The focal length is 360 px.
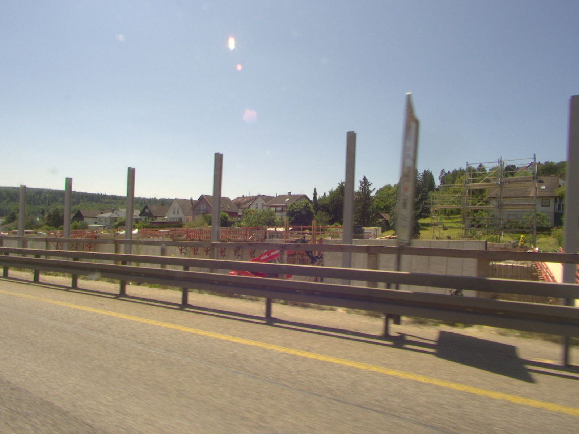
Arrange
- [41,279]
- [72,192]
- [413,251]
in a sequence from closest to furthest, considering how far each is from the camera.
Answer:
1. [413,251]
2. [41,279]
3. [72,192]

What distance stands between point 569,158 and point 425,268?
2184 centimetres

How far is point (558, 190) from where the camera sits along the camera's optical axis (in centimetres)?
6787

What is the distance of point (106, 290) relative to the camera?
844 cm

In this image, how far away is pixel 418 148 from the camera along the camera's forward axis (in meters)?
5.95

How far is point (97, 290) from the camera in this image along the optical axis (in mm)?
8449

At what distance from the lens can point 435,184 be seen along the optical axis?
36.0 m

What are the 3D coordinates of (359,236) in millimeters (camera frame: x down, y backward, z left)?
(1677, -32223, -6272)

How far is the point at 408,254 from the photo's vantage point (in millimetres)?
6651

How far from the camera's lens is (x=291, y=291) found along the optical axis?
2180 centimetres

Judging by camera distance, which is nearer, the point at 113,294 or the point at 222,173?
the point at 113,294

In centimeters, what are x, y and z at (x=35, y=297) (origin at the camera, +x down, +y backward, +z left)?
(168, -744, 552)

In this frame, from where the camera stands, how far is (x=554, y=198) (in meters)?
67.7

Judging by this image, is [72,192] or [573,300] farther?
[72,192]

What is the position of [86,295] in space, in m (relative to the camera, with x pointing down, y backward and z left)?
(1.69, -7.73, 4.56)

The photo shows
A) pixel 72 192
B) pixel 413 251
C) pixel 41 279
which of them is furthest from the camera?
pixel 72 192

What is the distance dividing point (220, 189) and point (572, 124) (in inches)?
391

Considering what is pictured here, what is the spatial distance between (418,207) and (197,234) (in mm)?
37187

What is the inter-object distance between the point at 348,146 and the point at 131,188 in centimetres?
991

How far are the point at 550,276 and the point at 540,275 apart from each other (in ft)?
2.15

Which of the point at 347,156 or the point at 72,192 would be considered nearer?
the point at 347,156

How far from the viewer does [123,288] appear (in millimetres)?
7942

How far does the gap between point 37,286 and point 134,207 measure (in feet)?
22.2
